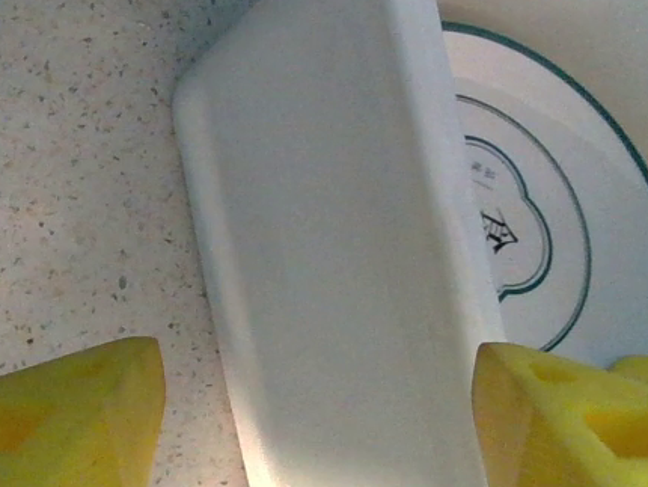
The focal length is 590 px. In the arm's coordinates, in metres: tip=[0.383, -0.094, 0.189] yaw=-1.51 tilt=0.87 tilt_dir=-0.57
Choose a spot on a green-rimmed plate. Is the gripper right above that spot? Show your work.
Green-rimmed plate: pixel (580, 249)
Spot straight below the gripper: (70, 311)
Error right in the picture ≈ 0.181 m
Error up in the picture ≈ 0.027 m
Picture right, in the arm's axes = (cos(yaw), sin(yaw)) = (cos(-1.51), sin(-1.51)) = (0.061, -0.998)
Picture up, in the arm's axes = (-sin(yaw), cos(yaw)) = (0.998, 0.061)
Move = error right × picture right + error up × picture up = 0.181 × (0.061, -0.998) + 0.027 × (0.998, 0.061) = (0.038, -0.179) m
Goal = tip + move = (0.383, -0.094) + (0.038, -0.179) = (0.421, -0.273) m
Distance to move = √(0.038² + (-0.179)²) = 0.183 m
Lined up (within 0.02 m)? 0.183 ≥ 0.02, so no
